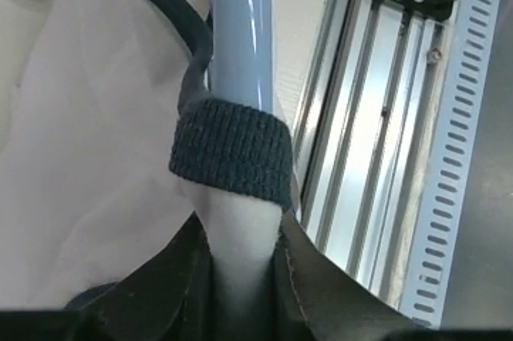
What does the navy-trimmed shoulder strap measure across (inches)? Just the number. 0.7
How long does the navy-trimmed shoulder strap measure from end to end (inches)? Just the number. 1.0
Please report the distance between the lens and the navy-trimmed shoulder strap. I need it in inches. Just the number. 4.3
